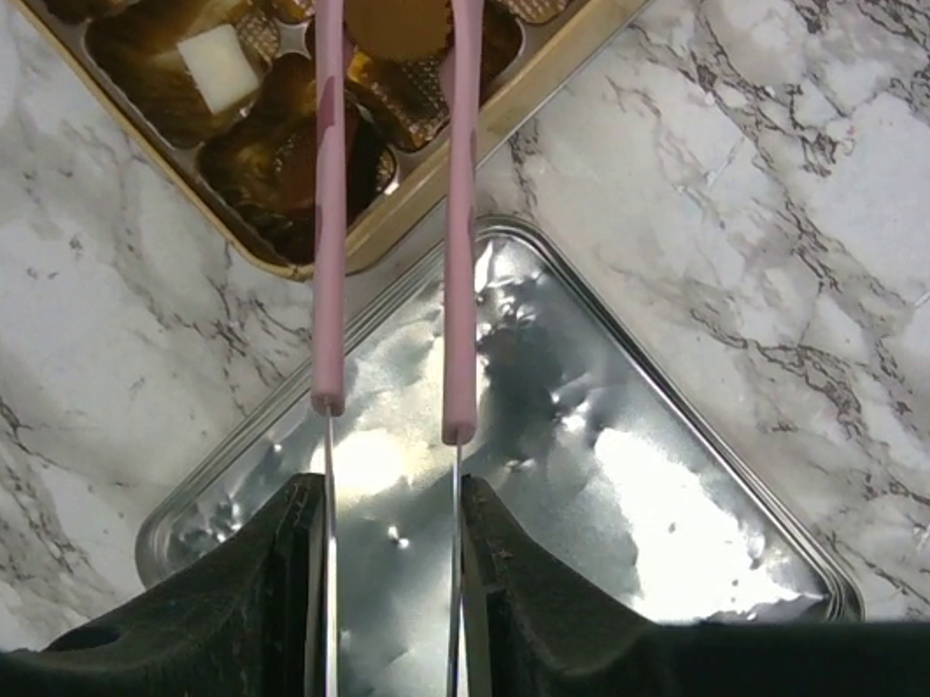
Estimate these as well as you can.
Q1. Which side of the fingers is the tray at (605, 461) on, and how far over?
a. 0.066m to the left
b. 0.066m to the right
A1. b

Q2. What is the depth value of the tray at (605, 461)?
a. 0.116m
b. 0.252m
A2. b

